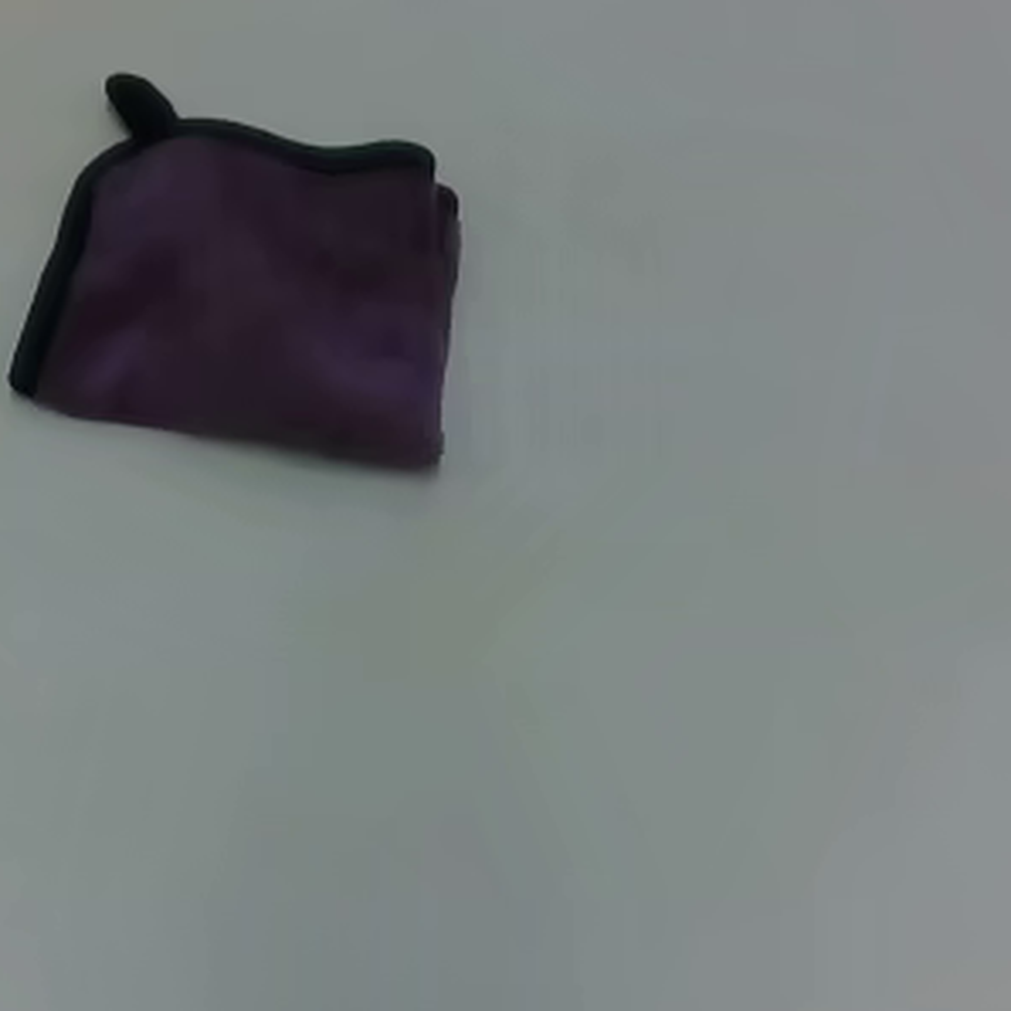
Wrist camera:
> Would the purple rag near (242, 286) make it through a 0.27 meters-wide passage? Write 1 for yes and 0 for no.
1
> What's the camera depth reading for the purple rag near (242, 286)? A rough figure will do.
0.59 meters.
